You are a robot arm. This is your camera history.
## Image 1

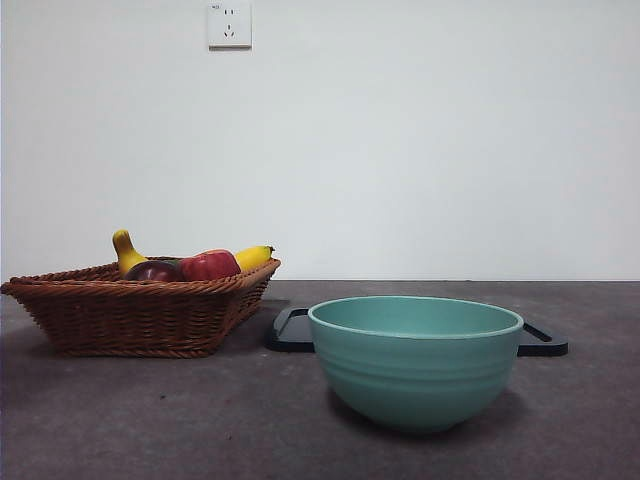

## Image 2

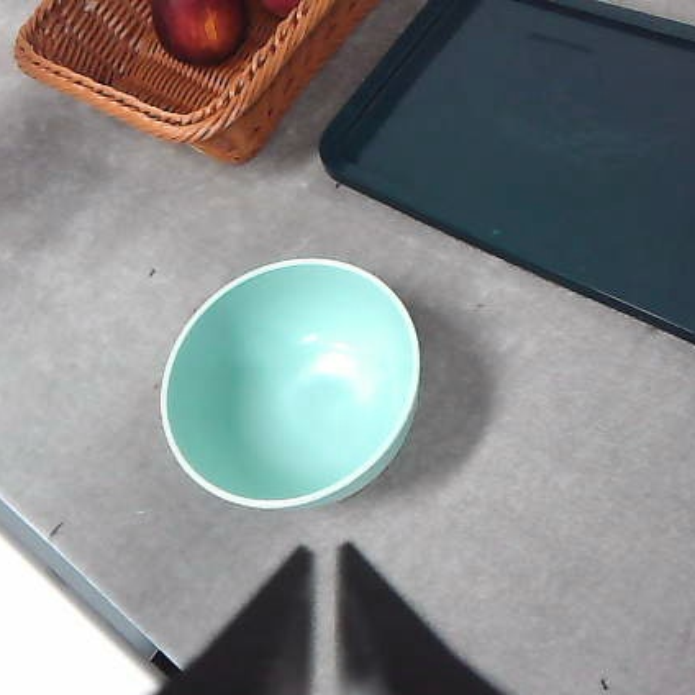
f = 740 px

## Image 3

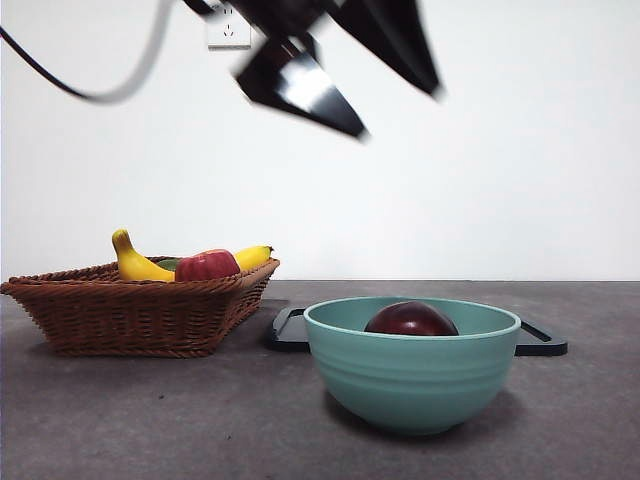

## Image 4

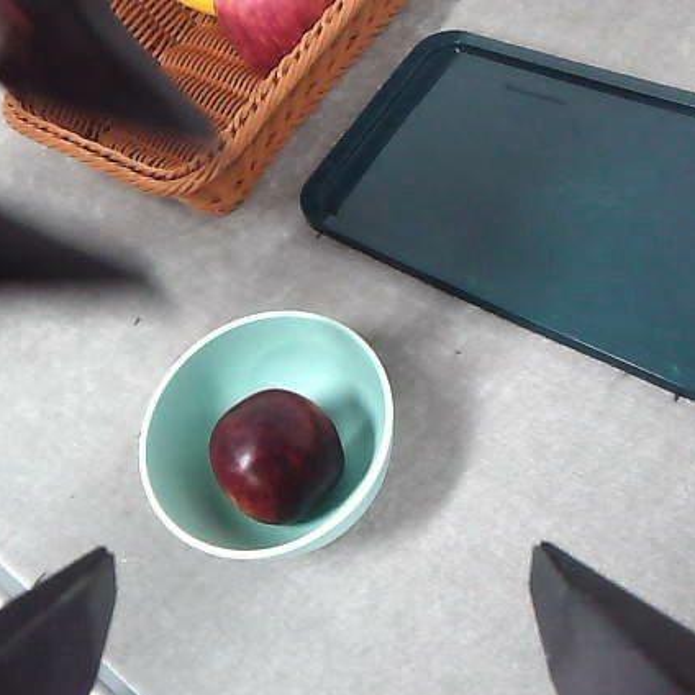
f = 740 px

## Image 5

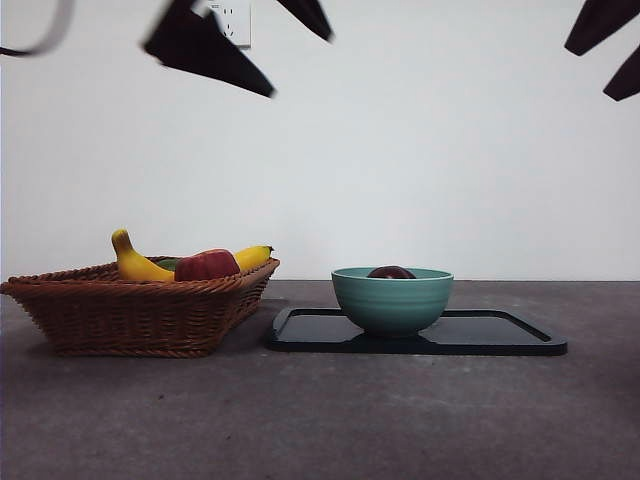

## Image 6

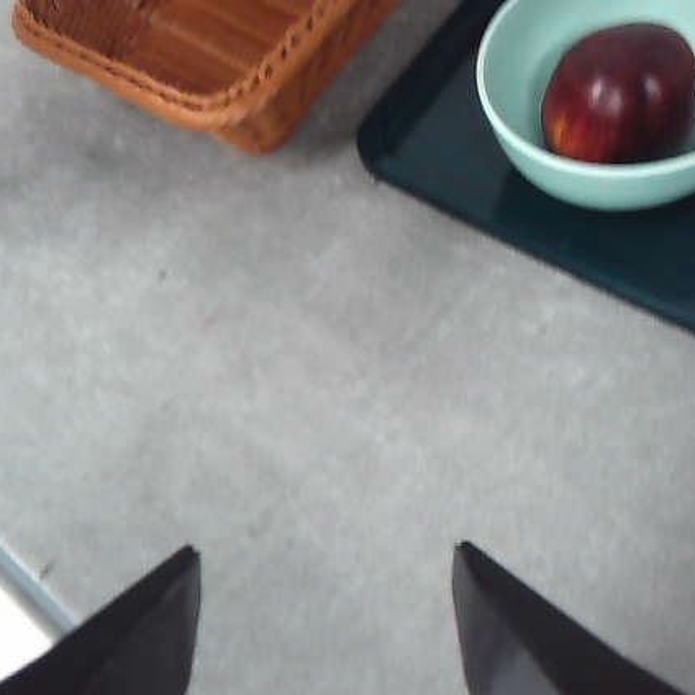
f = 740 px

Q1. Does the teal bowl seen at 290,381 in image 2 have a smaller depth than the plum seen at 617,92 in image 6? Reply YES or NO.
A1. NO

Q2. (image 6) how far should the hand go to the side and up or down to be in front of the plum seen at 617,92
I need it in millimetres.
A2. Right: 115 millimetres / up: 76 millimetres

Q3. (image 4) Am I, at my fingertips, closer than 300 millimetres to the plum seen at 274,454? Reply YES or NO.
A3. YES

